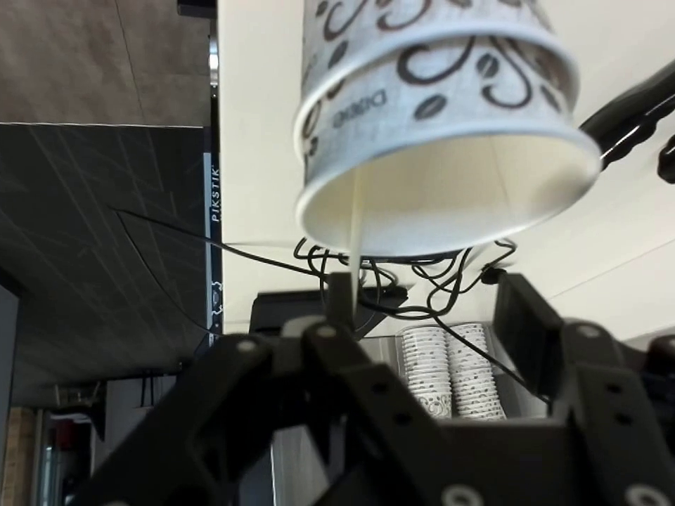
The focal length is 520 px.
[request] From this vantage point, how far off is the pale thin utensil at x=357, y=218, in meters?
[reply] Approx. 0.181 meters
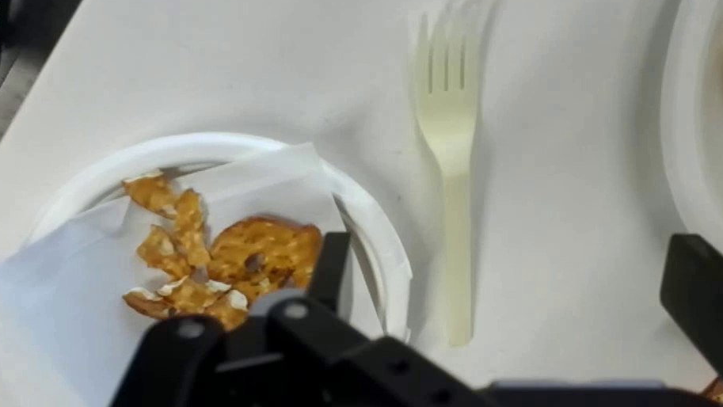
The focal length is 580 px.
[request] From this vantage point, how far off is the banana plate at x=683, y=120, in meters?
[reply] Approx. 0.215 meters
